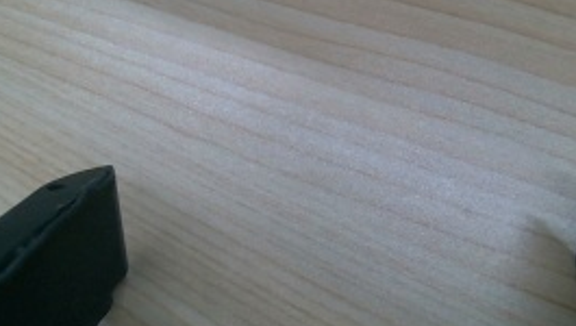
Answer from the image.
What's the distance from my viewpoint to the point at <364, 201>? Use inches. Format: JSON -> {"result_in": 4.2}
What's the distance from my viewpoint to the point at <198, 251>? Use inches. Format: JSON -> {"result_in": 4.1}
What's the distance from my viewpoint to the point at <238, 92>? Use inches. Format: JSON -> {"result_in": 4.7}
